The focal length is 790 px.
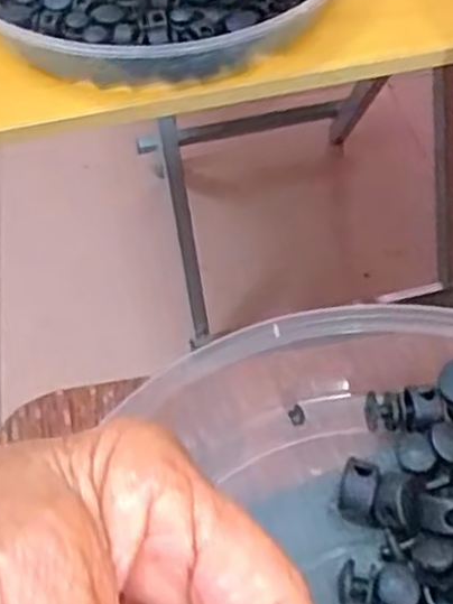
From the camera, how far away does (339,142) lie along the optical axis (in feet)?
3.645

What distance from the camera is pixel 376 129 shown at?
109.6cm

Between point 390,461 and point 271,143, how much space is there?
2.895 ft

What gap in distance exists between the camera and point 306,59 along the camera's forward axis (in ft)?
1.363

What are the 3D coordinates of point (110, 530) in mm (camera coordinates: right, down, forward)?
(-25, 47, 174)

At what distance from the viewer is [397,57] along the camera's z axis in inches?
16.45

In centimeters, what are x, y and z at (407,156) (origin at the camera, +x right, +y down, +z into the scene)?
(25.7, -21.0, 112.4)

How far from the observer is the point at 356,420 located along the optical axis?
0.289 m

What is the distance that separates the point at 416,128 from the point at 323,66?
2.347 feet

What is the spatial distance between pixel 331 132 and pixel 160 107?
72.8 centimetres

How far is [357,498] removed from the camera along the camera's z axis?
0.261 m

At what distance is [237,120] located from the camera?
1066 millimetres

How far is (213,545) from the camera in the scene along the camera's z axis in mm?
173

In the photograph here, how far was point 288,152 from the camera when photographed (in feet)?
3.685

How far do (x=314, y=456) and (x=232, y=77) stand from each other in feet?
0.699

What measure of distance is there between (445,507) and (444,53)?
0.265m

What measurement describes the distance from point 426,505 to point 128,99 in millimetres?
250

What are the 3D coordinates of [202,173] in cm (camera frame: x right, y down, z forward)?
(-3.5, -19.0, 114.1)
